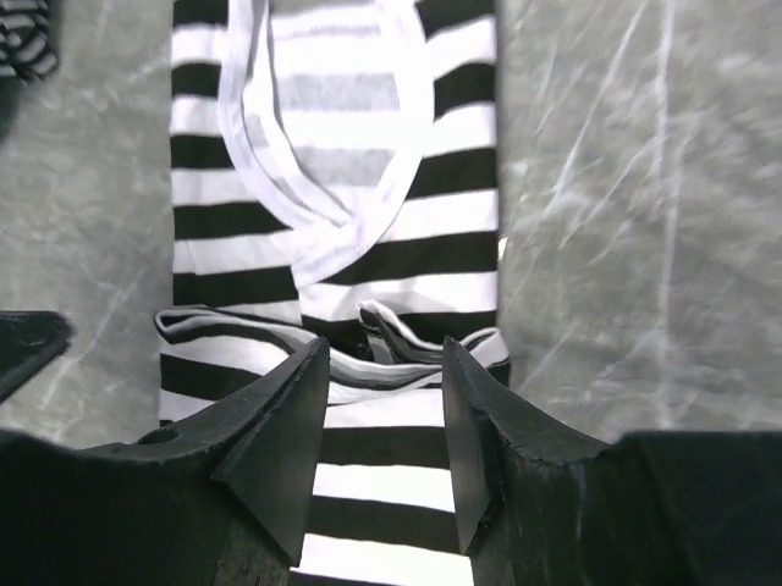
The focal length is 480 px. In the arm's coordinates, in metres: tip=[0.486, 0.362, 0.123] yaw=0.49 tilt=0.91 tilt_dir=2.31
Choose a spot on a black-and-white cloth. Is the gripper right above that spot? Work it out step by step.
Black-and-white cloth: pixel (28, 60)
Going straight down, the gripper lands at: (446, 328)
Gap right in the picture ≈ -0.269 m
Gap up in the picture ≈ 0.166 m
Picture right, in the arm's axes = (cos(yaw), sin(yaw)) = (cos(0.49), sin(0.49)) = (0.882, 0.471)
Picture up, in the arm's axes = (-sin(yaw), cos(yaw)) = (-0.471, 0.882)
Move = gap right × picture right + gap up × picture up = -0.269 × (0.882, 0.471) + 0.166 × (-0.471, 0.882) = (-0.315, 0.020) m
New position = tip + move = (0.486, 0.362) + (-0.315, 0.020) = (0.171, 0.382) m
Distance to move = √((-0.315)² + 0.020²) = 0.316 m
Lined up (within 0.02 m)? 0.316 ≥ 0.02, so no
